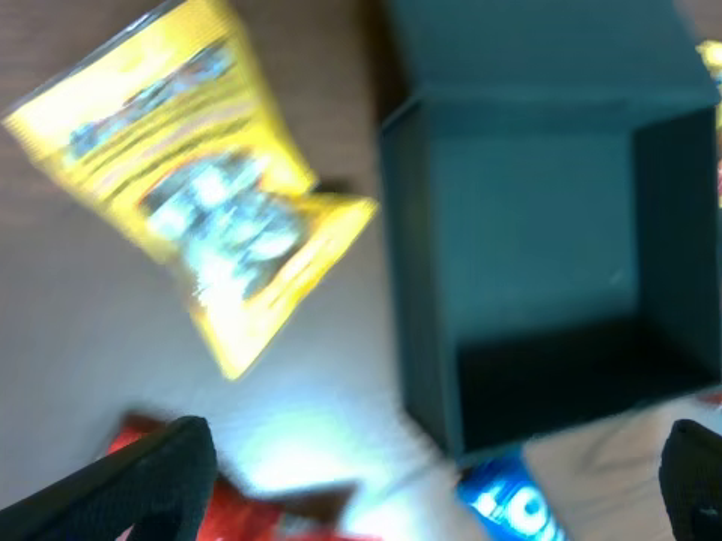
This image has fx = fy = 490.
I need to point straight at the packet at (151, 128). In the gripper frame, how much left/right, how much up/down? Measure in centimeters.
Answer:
left by 13.6 cm; up by 3.1 cm
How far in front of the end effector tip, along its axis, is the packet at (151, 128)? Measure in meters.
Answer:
0.169 m
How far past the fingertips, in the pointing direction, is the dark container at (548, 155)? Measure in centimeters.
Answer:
27.1 cm
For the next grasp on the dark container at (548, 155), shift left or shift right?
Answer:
right
